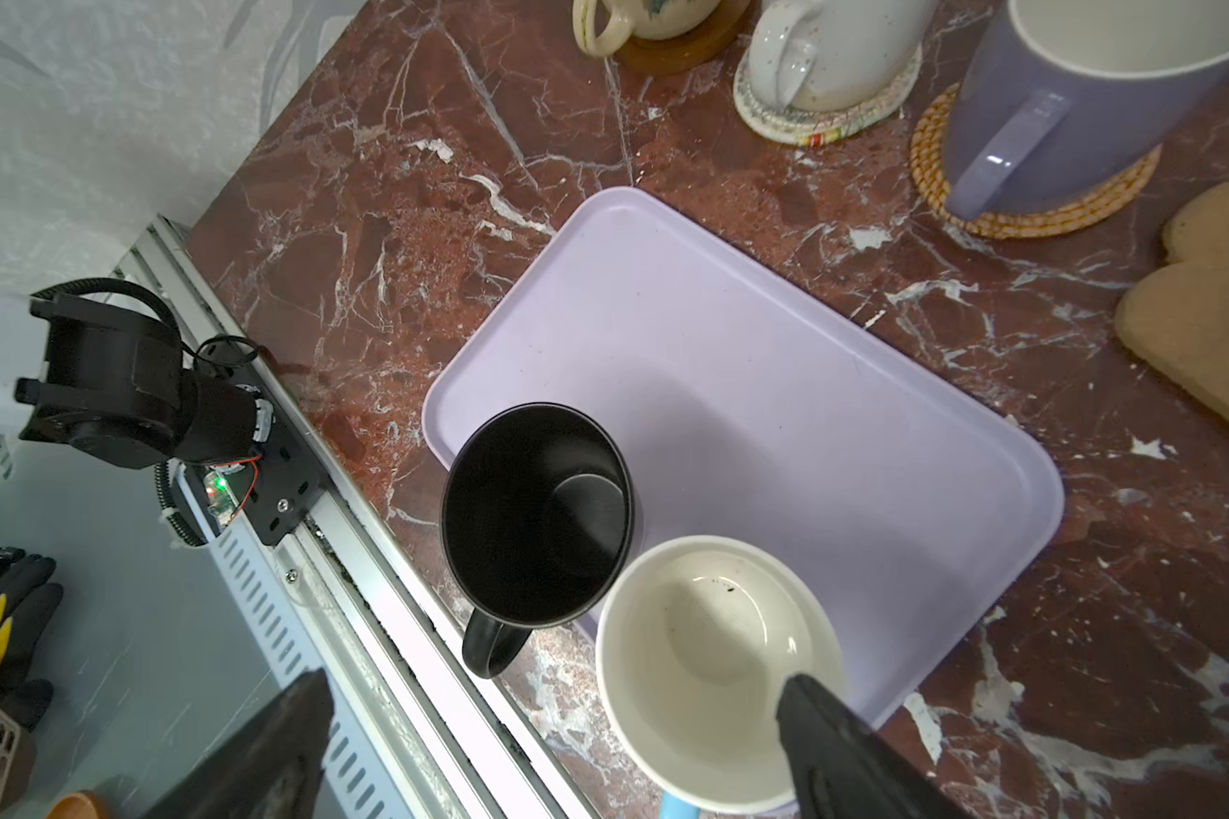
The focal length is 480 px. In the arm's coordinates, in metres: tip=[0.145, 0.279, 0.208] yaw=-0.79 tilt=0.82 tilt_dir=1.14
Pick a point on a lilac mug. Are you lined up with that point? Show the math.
Lilac mug: at (1093, 67)
Going straight down, the gripper lands at: (664, 616)
Gap right in the picture ≈ 0.184 m
Gap up in the picture ≈ 0.193 m
Picture right, in the arm's axes = (cos(yaw), sin(yaw)) = (cos(-0.79), sin(-0.79)) = (0.704, -0.710)
Picture up, in the arm's axes = (-sin(yaw), cos(yaw)) = (0.710, 0.704)
Move = gap right * picture right + gap up * picture up = 0.184 * (0.704, -0.710) + 0.193 * (0.710, 0.704) = (0.267, 0.005) m
Target = tip + move = (0.145, 0.279) + (0.267, 0.005) = (0.412, 0.284) m
Length of the move = sqrt(0.267^2 + 0.005^2) = 0.267 m
Lined up (within 0.02 m)? 0.267 >= 0.02, so no
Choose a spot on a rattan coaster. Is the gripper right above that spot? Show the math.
Rattan coaster: at (1078, 215)
Going straight down, the gripper lands at: (664, 616)
Gap right in the picture ≈ 0.225 m
Gap up in the picture ≈ 0.187 m
Picture right, in the arm's axes = (cos(yaw), sin(yaw)) = (cos(-0.79), sin(-0.79)) = (0.704, -0.710)
Picture up, in the arm's axes = (-sin(yaw), cos(yaw)) = (0.710, 0.704)
Move = gap right * picture right + gap up * picture up = 0.225 * (0.704, -0.710) + 0.187 * (0.710, 0.704) = (0.291, -0.028) m
Target = tip + move = (0.145, 0.279) + (0.291, -0.028) = (0.436, 0.251) m
Length of the move = sqrt(0.291^2 + (-0.028)^2) = 0.292 m
Lined up (within 0.02 m)? 0.292 >= 0.02, so no
